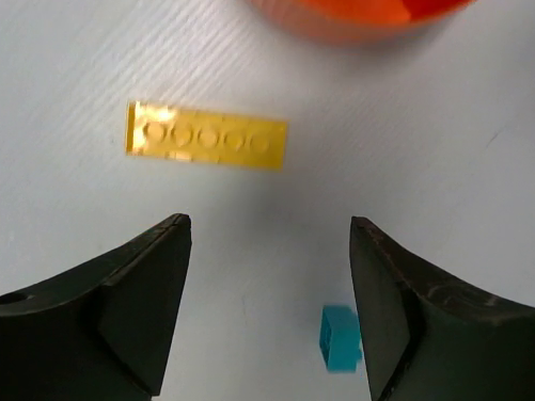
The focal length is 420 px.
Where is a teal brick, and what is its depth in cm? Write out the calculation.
Location: (341, 338)
Endpoints: (340, 305), (340, 372)
Size in pixels = 372 − 305 = 67 px
Physical size ≈ 4.3 cm
Depth = focal length × physical size ÷ size in pixels = 420 × 4.3 ÷ 67 = 27.0 cm
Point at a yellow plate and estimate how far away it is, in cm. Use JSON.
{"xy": [206, 135], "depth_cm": 25.7}
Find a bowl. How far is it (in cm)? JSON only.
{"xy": [292, 7], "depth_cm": 17.6}
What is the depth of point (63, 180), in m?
0.26
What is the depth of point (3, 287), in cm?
27.0
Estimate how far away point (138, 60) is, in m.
0.25
